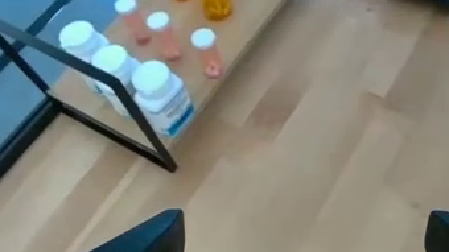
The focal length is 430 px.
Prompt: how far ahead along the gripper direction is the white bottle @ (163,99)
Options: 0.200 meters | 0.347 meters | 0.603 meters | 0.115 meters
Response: 0.347 meters

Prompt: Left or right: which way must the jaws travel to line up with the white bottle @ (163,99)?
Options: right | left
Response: left

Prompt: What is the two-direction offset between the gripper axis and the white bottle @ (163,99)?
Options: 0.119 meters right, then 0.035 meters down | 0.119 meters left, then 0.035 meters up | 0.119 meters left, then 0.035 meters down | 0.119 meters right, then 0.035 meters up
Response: 0.119 meters left, then 0.035 meters down

